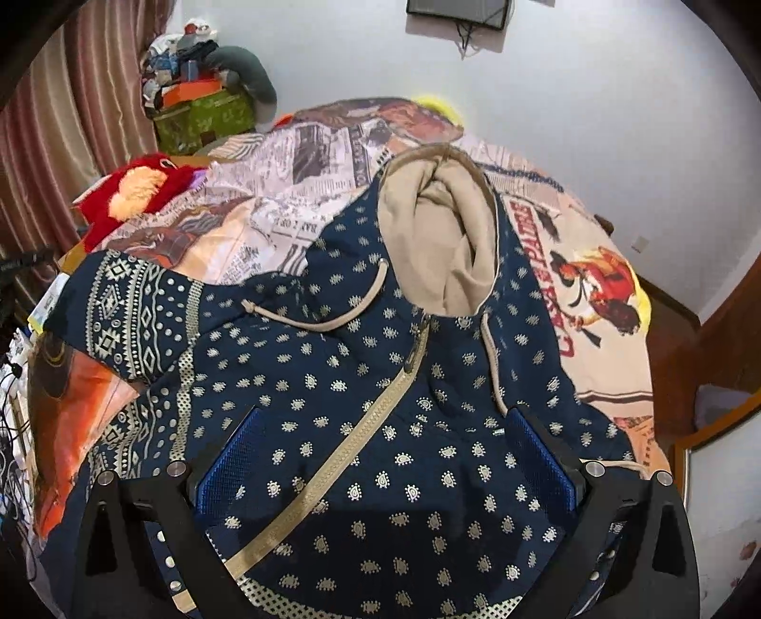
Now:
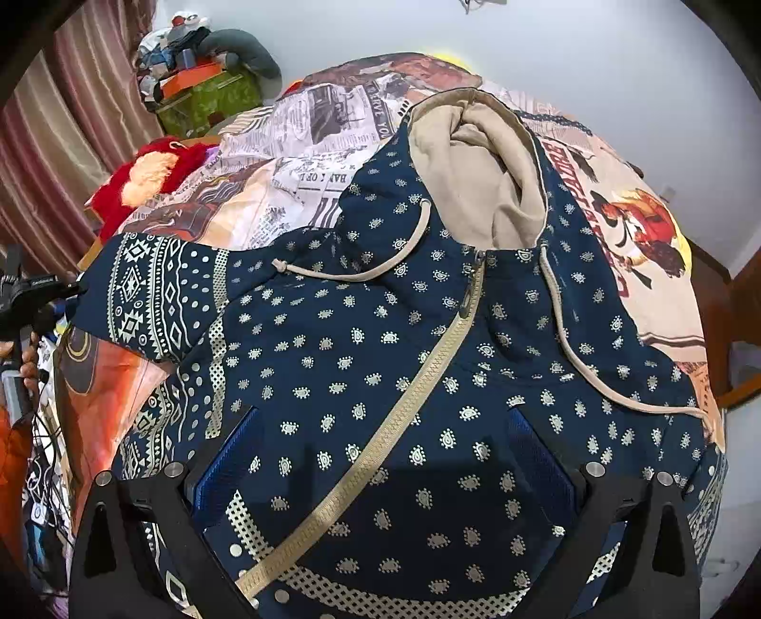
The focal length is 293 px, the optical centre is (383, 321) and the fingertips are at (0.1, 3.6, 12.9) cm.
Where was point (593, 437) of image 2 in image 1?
[522, 487]
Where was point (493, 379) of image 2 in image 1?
[429, 430]
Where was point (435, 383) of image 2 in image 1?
[375, 430]
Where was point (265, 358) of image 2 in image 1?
[227, 392]
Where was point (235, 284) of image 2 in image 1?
[206, 318]
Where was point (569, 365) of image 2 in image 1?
[502, 421]
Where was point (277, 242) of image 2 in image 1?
[247, 282]
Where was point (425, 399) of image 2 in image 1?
[365, 443]
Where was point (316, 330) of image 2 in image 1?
[274, 372]
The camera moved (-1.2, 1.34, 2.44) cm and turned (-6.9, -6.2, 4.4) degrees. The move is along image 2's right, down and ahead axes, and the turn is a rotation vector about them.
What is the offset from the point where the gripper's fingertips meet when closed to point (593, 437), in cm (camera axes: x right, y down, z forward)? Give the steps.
In image 1: (522, 487)
Lens distortion: too large to triangulate
Depth by eye: about 14.2 cm
Right of the camera: about 13.6 cm
Down from the camera: about 7.5 cm
Offset = (right, down, depth) - fingertips = (13.6, 7.5, 14.2) - (0.1, 3.6, 12.9) = (13.5, 3.9, 1.3) cm
Between the fingers? no
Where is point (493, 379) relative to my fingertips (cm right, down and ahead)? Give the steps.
In image 1: (429, 430)
Lens distortion: too large to triangulate
Depth by eye: about 17.8 cm
Right of the camera: about 7.2 cm
Down from the camera: about 3.8 cm
Offset = (right, down, depth) - fingertips = (7.2, 3.8, 17.8) - (0.1, 3.6, 12.9) = (7.1, 0.2, 4.9) cm
Between the fingers? no
